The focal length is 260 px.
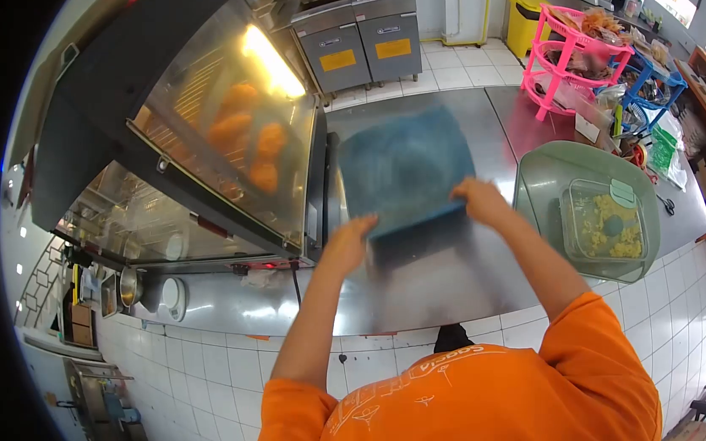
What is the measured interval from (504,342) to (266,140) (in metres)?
1.38

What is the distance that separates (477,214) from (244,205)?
39.9 cm

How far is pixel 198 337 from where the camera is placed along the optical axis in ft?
5.52

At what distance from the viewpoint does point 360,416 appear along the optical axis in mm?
215

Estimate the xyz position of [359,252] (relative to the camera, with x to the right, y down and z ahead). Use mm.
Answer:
(12, 57, 459)

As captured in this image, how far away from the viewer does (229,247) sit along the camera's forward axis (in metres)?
0.78

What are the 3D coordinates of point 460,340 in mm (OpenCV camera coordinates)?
(490, 577, 1066)

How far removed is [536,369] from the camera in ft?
0.59

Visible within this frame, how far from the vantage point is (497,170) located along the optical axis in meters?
0.63

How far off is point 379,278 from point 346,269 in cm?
30.8

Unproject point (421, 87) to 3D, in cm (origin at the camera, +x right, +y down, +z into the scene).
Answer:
(53.8, -112.0, 190.9)

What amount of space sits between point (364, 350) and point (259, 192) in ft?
3.88

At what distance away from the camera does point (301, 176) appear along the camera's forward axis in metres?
0.59

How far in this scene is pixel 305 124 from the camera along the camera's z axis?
631 millimetres

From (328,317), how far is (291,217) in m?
0.25

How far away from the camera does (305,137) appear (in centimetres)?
61.9

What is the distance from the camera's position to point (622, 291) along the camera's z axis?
0.88m

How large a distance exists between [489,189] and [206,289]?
5.222ft
